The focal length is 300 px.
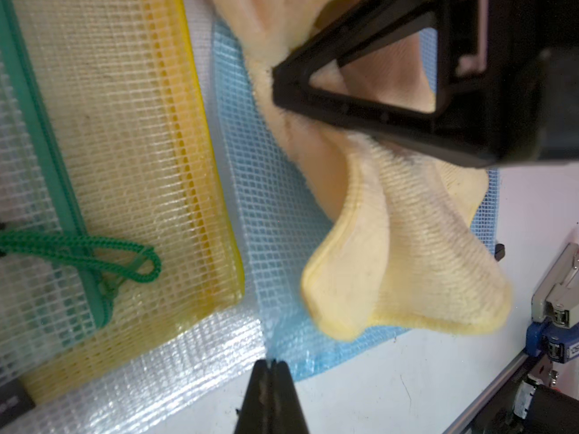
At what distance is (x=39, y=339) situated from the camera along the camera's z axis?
0.085 metres

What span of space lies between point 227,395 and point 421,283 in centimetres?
9.3

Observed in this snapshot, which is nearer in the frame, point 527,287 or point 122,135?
point 122,135

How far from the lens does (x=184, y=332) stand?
115 millimetres

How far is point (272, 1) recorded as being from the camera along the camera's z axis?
10.5cm

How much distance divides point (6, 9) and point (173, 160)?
0.057 meters

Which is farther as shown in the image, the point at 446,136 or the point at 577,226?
the point at 577,226

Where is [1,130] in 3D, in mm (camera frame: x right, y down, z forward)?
(-78, -22, 74)

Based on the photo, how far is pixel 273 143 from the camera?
0.435 feet

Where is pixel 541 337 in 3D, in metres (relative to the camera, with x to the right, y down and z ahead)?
(0.285, 0.128, 0.368)

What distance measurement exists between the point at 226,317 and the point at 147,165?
67 millimetres

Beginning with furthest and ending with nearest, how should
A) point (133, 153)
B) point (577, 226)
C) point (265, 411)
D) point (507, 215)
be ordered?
point (577, 226), point (507, 215), point (133, 153), point (265, 411)

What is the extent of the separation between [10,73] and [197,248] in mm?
74

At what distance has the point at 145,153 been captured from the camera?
0.320 feet

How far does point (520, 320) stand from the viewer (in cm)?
35.7

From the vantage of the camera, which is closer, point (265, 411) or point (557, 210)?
point (265, 411)

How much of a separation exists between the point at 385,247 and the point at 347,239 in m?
0.020

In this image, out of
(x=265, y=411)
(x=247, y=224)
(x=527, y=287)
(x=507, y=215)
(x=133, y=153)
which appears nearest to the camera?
(x=265, y=411)

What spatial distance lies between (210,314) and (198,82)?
8.5cm

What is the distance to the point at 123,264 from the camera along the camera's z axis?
97 millimetres

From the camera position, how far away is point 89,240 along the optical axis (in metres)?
0.088

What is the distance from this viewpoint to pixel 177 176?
0.345ft

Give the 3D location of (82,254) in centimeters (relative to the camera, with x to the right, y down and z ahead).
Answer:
(-6.5, 1.1, 8.8)
